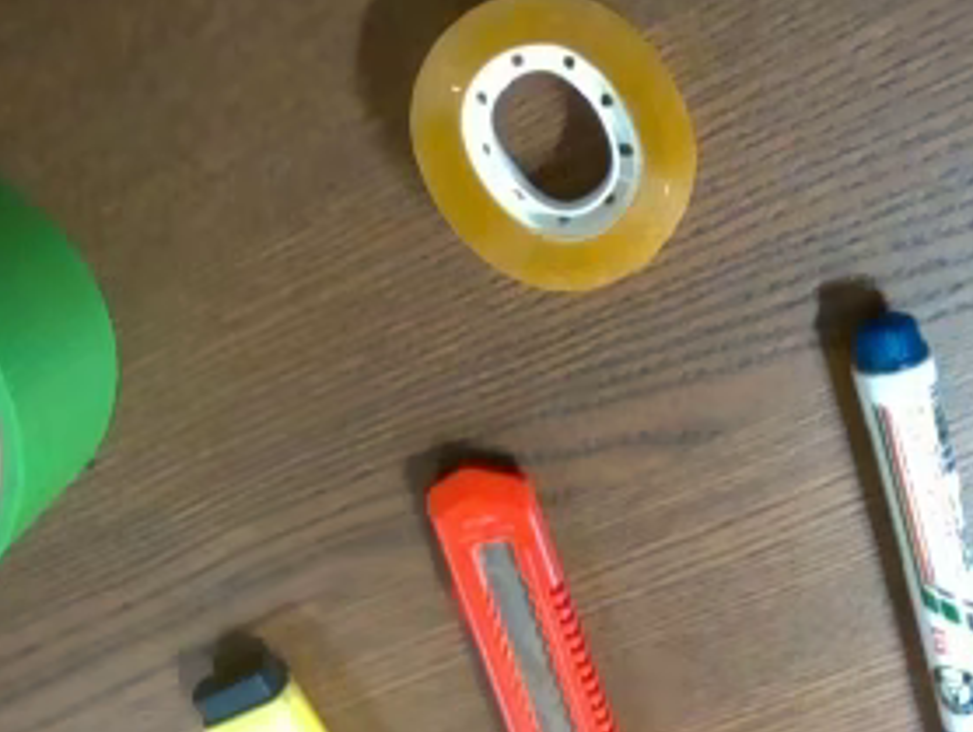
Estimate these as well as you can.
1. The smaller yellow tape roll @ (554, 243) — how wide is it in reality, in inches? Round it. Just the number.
2
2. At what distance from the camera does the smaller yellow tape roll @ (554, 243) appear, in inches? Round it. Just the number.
9
